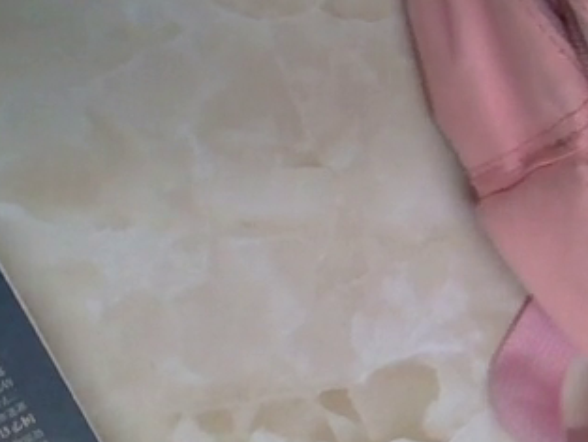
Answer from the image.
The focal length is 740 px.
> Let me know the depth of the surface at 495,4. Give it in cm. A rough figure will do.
19 centimeters.
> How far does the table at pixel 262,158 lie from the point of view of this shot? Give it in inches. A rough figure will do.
8 inches.
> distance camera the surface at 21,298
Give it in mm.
181 millimeters.
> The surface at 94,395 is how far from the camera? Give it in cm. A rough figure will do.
19 centimeters.
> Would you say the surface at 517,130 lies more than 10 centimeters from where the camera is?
Yep.
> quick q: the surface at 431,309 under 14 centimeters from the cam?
Nope.
